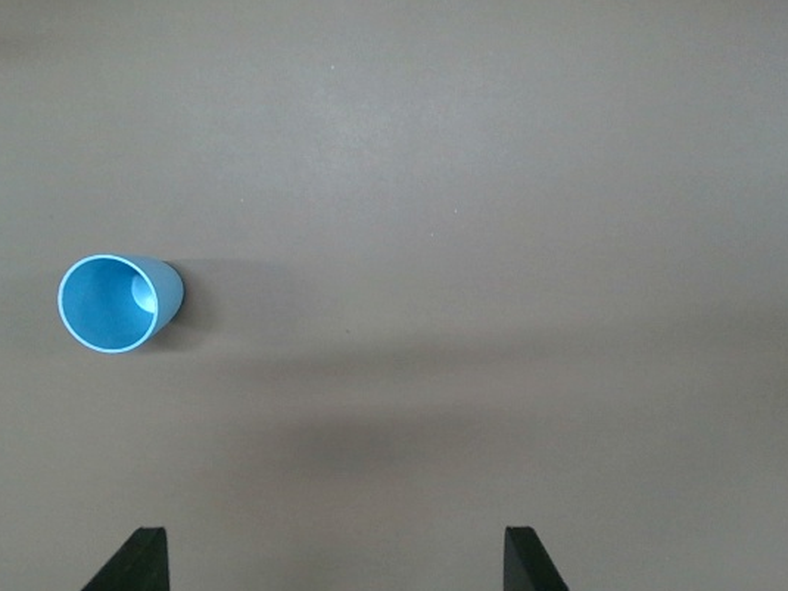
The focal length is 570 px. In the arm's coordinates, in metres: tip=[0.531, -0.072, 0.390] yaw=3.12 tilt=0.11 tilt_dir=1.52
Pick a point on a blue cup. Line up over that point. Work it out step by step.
Blue cup: pixel (120, 301)
Spot straight below the gripper: (365, 304)
Gap right in the picture ≈ -0.225 m
Gap up in the picture ≈ 0.013 m
Picture right, in the arm's axes = (cos(yaw), sin(yaw)) = (cos(3.12), sin(3.12)) = (-1.000, 0.022)
Picture up, in the arm's axes = (-sin(yaw), cos(yaw)) = (-0.022, -1.000)
Move = gap right · picture right + gap up · picture up = -0.225 · (-1.000, 0.022) + 0.013 · (-0.022, -1.000) = (0.225, -0.018) m
New position = tip + move = (0.531, -0.072) + (0.225, -0.018) = (0.756, -0.090) m
Distance to move = √(0.225² + (-0.018)²) = 0.226 m
Lined up to begin with (within 0.02 m)? 0.226 ≥ 0.02, so no
